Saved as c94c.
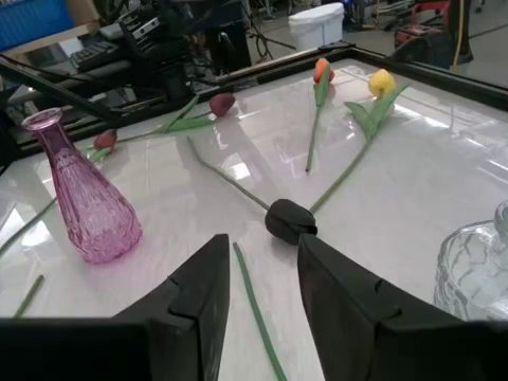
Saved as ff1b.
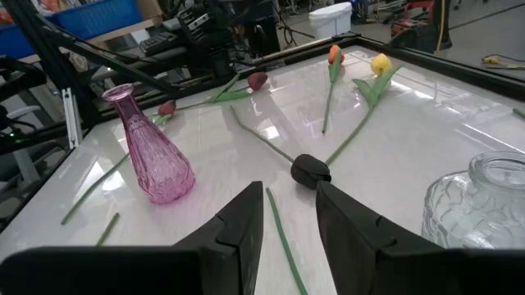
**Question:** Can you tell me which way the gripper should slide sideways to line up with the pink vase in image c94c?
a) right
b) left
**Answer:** b

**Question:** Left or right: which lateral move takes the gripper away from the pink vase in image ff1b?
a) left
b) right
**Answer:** b

